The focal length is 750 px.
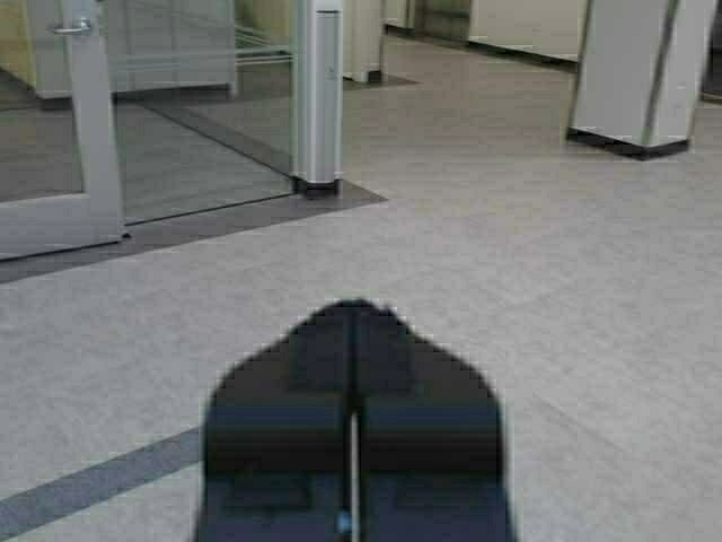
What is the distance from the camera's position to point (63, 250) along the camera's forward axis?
3.036 metres

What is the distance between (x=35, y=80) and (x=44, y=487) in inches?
64.30

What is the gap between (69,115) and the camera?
9.372ft

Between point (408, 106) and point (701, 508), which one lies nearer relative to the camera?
point (701, 508)

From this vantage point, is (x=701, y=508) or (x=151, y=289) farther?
(x=151, y=289)

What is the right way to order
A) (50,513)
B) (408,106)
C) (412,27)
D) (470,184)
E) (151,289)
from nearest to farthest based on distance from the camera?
1. (50,513)
2. (151,289)
3. (470,184)
4. (408,106)
5. (412,27)

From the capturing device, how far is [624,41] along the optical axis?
15.625 ft

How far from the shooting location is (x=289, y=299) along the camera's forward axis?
275.7 cm

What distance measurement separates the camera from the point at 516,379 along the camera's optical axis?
2350 mm

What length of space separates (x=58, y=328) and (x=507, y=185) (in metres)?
2.578

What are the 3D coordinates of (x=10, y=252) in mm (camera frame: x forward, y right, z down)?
(2909, -1369, -158)

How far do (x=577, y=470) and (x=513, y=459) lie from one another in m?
0.165

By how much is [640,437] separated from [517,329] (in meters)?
0.655

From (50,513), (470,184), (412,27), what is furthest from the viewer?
(412,27)

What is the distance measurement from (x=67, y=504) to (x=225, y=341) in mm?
825

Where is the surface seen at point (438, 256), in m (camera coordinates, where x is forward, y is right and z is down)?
(3.203, 0.320, -0.154)

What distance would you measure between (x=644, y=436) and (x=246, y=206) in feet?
7.215

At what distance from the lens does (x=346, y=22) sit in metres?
6.456

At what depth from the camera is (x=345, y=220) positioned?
11.584 ft

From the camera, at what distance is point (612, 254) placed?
10.992 ft

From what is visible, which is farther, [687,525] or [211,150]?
[211,150]

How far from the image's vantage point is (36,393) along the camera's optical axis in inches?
84.17

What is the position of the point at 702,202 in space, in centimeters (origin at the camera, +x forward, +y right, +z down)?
(411.4, 186.0, -49.6)
